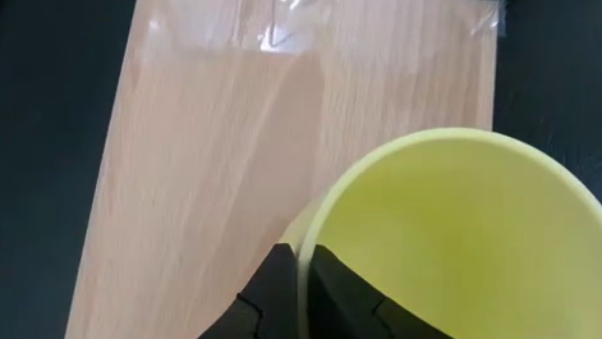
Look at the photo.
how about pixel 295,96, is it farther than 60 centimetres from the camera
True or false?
false
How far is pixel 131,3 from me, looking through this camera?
It's roughly 24.1 centimetres from the lens.
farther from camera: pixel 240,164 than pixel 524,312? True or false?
true
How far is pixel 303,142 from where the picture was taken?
It's roughly 22.3 centimetres from the lens.
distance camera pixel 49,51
Estimated at 23.0 centimetres.
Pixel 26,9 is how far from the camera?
I'd say 23.3 centimetres.
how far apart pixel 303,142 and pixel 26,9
About 18.2 centimetres, straight-line.
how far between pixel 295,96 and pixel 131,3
Around 11.5 centimetres.
